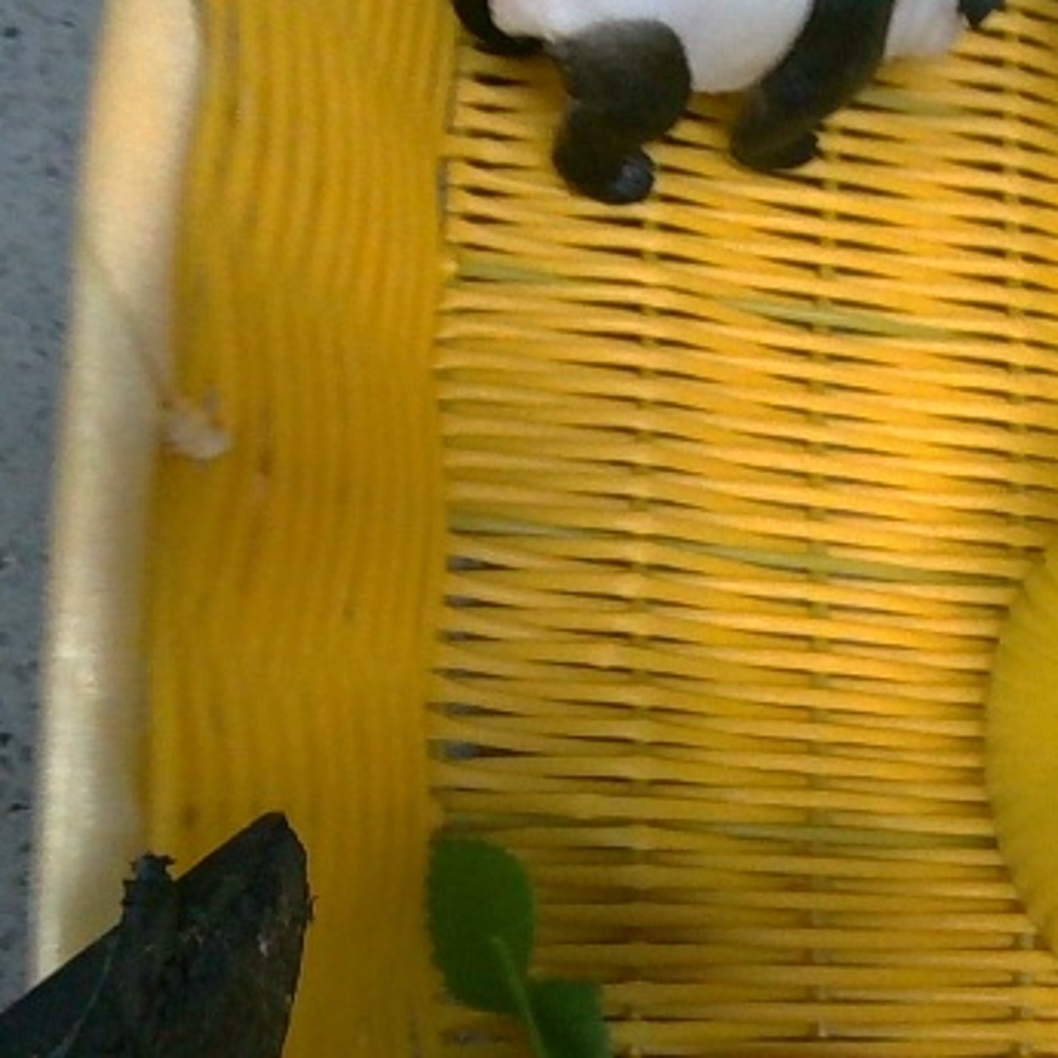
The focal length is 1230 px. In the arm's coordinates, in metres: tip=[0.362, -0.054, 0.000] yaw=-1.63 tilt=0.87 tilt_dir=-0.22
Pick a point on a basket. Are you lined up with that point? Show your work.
Basket: at (510, 510)
Where the gripper would land, going straight down: (628, 945)
Error right in the image: about -0.022 m
Error up in the image: about 0.067 m
Image right, in the arm's axes = (cos(yaw), sin(yaw)) = (cos(-1.63), sin(-1.63)) = (-0.059, -0.998)
Image up, in the arm's axes = (-sin(yaw), cos(yaw)) = (0.998, -0.059)
Move = error right * image right + error up * image up = -0.022 * (-0.059, -0.998) + 0.067 * (0.998, -0.059) = (0.068, 0.018) m
Target = tip + move = (0.362, -0.054) + (0.068, 0.018) = (0.430, -0.036) m
Distance to move = sqrt(0.068^2 + 0.018^2) = 0.070 m
Lined up (within 0.02 m)? 0.070 >= 0.02, so no
